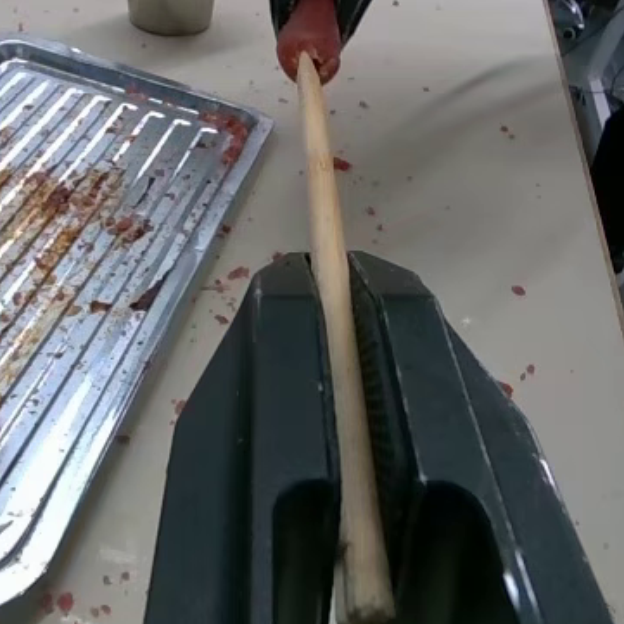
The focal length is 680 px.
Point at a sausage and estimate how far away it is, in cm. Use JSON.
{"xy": [310, 31], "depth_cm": 17.6}
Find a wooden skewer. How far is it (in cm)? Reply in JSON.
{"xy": [369, 595], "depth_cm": 6.2}
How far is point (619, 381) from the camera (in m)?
0.225
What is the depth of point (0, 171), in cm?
25.9
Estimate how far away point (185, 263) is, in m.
0.228
